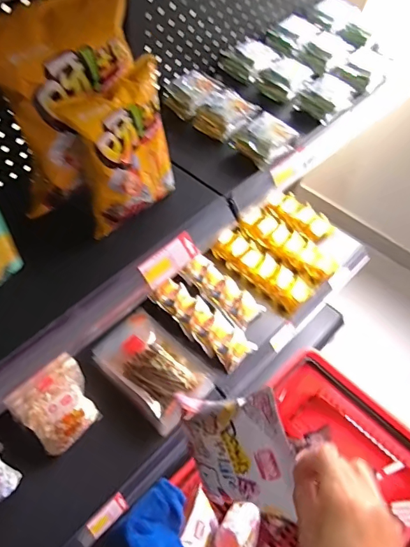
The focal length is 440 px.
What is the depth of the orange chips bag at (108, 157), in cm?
58.0
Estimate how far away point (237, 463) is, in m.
0.458
